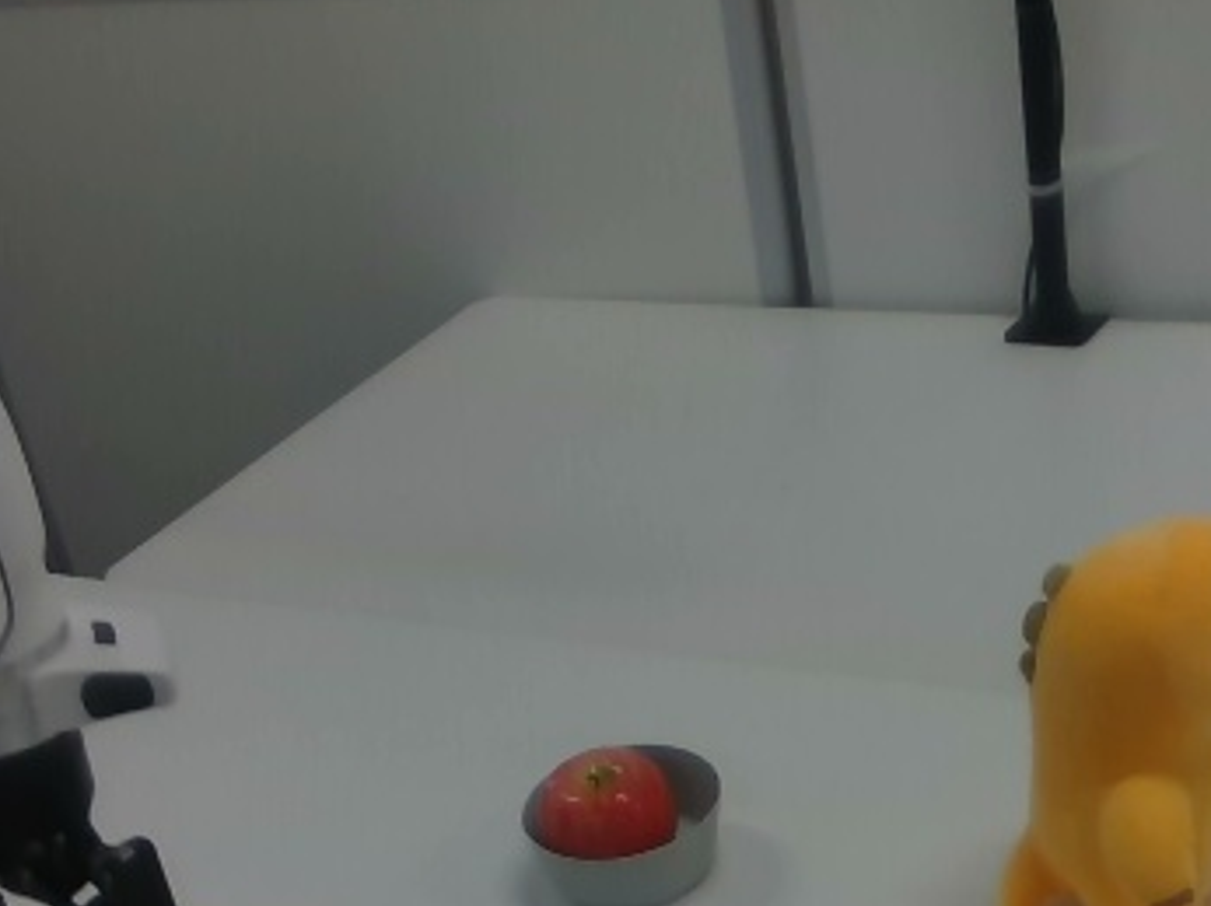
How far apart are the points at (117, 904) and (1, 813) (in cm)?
7.1
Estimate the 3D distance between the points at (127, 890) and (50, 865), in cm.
4.6
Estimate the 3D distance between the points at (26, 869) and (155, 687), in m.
0.122
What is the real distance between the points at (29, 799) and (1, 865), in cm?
7.3
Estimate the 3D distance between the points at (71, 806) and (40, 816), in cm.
1.7
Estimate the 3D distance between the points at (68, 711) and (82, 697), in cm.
0.9
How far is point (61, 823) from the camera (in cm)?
103.7
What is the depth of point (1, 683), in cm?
97.4
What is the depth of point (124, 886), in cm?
103.9
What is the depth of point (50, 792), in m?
1.025
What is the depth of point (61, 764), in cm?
102.5
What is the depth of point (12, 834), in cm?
102.4
